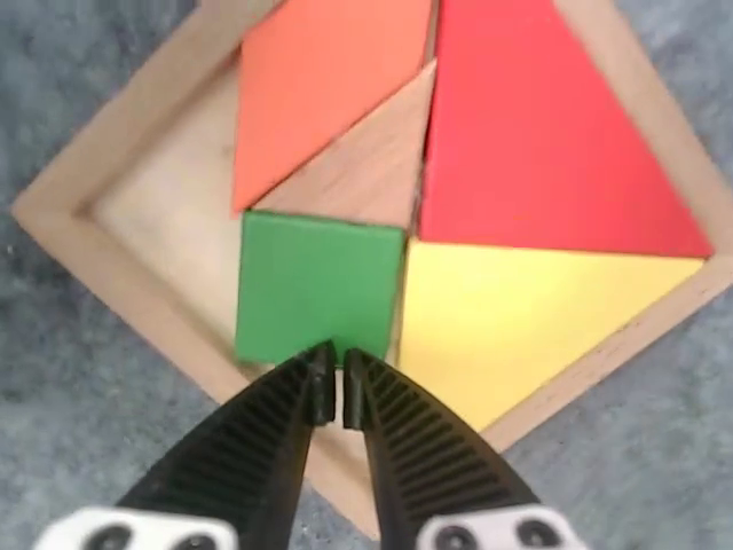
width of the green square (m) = 0.037
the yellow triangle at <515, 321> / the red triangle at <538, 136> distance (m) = 0.041
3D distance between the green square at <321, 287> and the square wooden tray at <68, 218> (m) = 0.057
